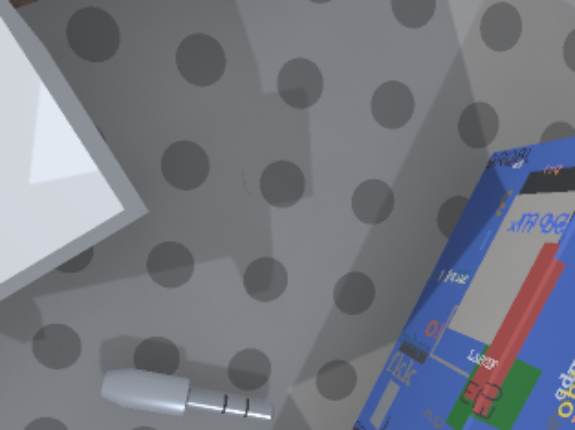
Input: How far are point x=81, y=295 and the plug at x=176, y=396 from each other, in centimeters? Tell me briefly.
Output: About 4.4cm.
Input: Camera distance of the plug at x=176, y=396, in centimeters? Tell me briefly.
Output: Roughly 14.2cm.
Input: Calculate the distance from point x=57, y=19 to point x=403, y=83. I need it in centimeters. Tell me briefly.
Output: Straight line: 10.8cm.
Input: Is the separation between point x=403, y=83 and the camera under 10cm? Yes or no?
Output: No
